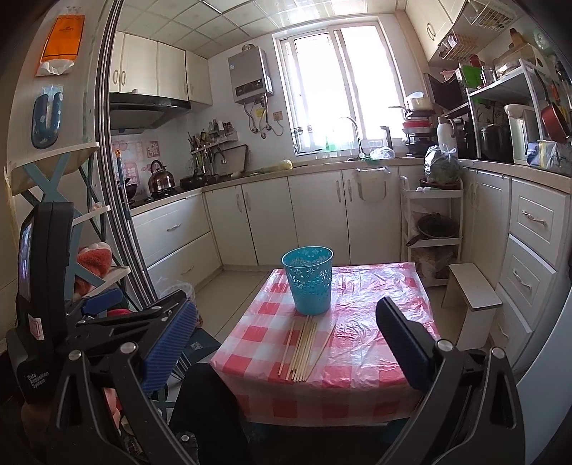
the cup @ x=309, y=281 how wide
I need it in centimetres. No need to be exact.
~11 cm

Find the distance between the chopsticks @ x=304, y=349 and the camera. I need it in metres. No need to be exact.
~0.46 m

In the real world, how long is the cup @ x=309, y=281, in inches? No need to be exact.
~8 in

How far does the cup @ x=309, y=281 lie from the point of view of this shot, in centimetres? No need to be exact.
~53 cm

